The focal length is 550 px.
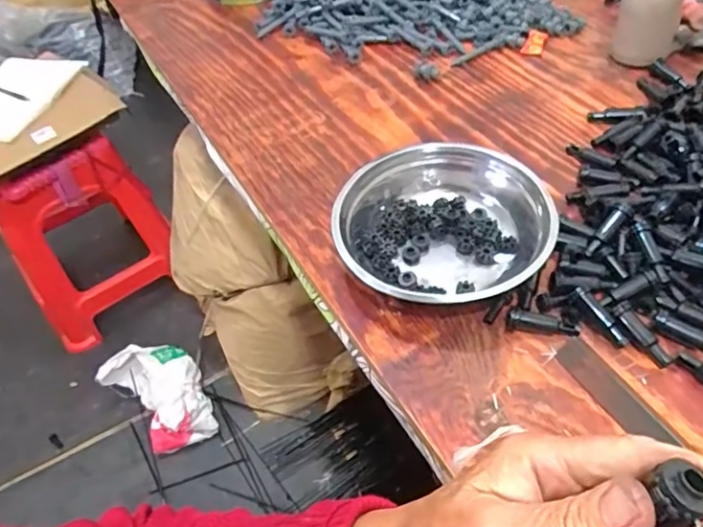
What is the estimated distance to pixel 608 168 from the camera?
2.149 ft

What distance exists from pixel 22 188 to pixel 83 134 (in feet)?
0.571

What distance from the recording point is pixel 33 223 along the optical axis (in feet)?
4.170

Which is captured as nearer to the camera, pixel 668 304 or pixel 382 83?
pixel 668 304

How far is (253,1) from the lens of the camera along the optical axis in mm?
1077

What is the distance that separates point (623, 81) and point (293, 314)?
69.2 cm

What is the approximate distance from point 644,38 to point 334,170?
0.517 metres

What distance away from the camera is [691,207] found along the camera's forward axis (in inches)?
22.99

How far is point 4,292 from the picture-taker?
1534 millimetres

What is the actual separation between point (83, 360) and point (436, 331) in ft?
4.014

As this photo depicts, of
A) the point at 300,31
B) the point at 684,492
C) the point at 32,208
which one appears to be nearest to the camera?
the point at 684,492

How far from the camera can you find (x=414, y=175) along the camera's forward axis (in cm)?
64.1

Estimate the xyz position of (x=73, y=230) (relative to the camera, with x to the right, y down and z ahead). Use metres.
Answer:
(-0.842, -0.100, 1.682)

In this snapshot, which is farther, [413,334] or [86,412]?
[86,412]

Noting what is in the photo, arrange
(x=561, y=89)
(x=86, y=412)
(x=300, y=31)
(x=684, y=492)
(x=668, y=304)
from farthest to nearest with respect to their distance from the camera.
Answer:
(x=86, y=412)
(x=300, y=31)
(x=561, y=89)
(x=668, y=304)
(x=684, y=492)

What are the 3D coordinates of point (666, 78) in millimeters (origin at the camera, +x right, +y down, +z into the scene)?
(452, -266, 780)

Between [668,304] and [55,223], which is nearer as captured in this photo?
[668,304]

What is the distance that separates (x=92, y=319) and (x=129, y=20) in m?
0.780

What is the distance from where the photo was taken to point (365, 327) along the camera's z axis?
55.3 cm

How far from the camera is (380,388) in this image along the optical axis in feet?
1.757

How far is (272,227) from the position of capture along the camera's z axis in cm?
67.3

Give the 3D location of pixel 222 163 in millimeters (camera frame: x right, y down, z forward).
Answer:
(-181, -141, 779)

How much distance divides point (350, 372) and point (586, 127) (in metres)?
0.671
